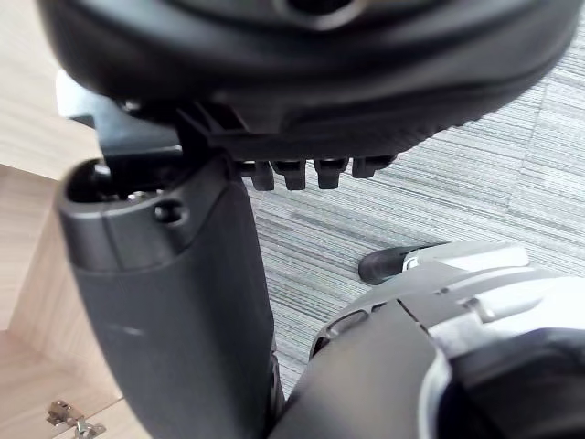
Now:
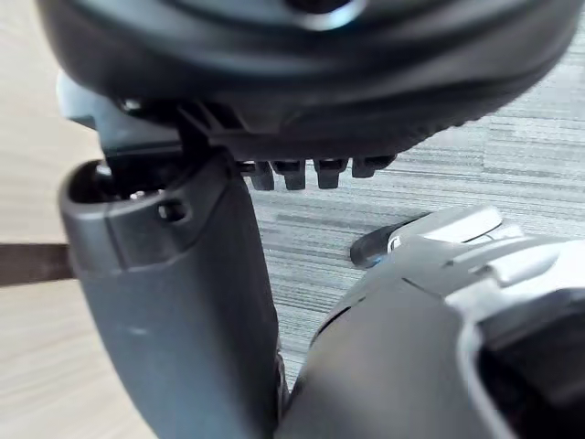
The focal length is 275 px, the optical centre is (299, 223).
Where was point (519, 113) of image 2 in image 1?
[551, 164]
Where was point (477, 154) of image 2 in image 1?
[504, 194]
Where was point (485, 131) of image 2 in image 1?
[516, 174]
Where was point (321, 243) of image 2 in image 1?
[331, 250]
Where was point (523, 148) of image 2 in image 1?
[549, 198]
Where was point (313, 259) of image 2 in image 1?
[319, 264]
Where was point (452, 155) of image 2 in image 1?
[479, 191]
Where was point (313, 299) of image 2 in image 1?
[312, 304]
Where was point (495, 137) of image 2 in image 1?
[525, 182]
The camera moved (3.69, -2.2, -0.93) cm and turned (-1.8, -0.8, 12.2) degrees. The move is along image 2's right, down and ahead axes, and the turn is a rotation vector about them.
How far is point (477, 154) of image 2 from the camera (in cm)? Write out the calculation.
Same point in image 1: (504, 194)
Lens distortion: small
Corrected for the turn = (504, 194) rotated by (1.8, 0.8, -12.2) degrees = (499, 141)
Disparity in x = 499 - 477 = 22 px
Pixels from centre = 499 - 299 = 200 px
Depth = (focal length × move right - pixels from centre × move ahead) / disparity = (275 × 3.69 - 200 × (-0.93)) / 22 = (1014.75 - (-186)) / 22 = 1200.75 / 22 = 54.6 cm
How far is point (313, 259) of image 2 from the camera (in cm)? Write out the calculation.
Same point in image 1: (319, 264)
Lens distortion: small
Corrected for the turn = (319, 264) rotated by (1.8, 0.8, -12.2) degrees = (330, 250)
Disparity in x = 330 - 313 = 17 px
Pixels from centre = 330 - 299 = 31 px
Depth = (focal length × move right - pixels from centre × move ahead) / disparity = (275 × 3.69 - 31 × (-0.93)) / 17 = (1014.75 - (-28.83)) / 17 = 1043.58 / 17 = 61.4 cm
